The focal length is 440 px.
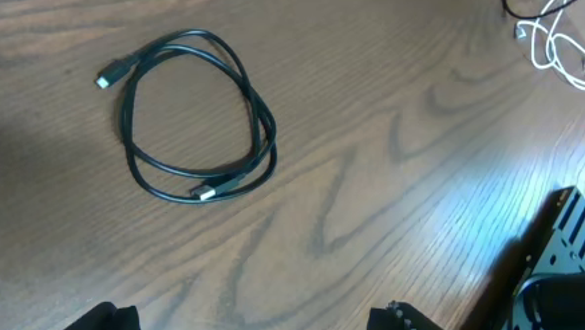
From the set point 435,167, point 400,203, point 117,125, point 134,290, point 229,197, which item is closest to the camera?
point 134,290

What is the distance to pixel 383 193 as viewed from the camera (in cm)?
41.1

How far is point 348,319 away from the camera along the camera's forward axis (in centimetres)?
34.4

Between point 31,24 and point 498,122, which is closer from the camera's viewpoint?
point 31,24

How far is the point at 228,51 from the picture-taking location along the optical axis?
360mm

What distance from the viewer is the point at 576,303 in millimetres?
402

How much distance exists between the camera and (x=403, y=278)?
15.33 inches

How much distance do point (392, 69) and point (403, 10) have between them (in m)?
0.097

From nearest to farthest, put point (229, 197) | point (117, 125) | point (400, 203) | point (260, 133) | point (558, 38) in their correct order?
point (117, 125), point (229, 197), point (260, 133), point (400, 203), point (558, 38)

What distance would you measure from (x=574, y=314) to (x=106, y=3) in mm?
473

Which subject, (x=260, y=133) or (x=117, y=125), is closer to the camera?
(x=117, y=125)

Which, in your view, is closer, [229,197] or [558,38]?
[229,197]

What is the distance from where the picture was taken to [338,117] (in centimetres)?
41.3

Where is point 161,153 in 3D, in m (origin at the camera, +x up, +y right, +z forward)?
(0.008, -0.094, 0.305)

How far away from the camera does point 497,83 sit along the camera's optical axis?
59.1 centimetres

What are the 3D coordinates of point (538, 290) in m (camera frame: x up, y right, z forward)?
(-0.120, 0.235, 0.433)

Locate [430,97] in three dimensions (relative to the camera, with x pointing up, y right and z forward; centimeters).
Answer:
(7.5, 15.3, 50.1)

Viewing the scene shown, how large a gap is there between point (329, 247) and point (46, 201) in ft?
0.700

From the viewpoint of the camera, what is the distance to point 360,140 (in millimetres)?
419

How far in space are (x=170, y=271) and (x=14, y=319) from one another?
0.305ft

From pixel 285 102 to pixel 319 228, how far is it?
113 mm

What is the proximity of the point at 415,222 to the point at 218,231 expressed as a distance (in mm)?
203

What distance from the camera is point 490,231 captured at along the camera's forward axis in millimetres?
478
